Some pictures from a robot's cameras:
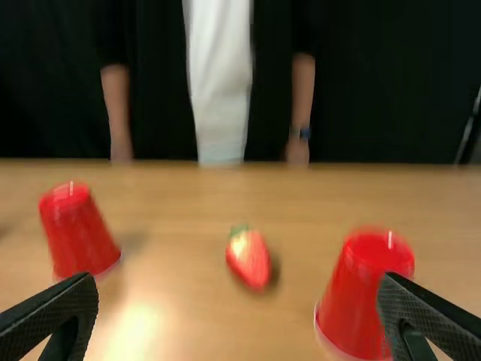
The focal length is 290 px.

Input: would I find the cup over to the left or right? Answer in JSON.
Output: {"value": "left"}
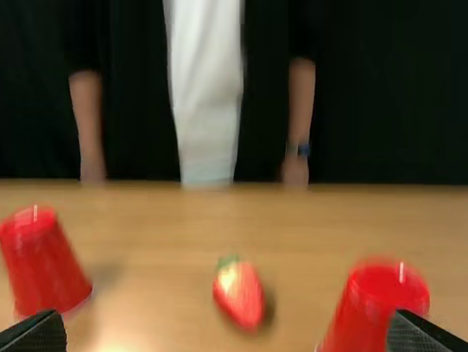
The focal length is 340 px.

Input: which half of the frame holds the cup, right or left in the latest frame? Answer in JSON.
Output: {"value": "left"}
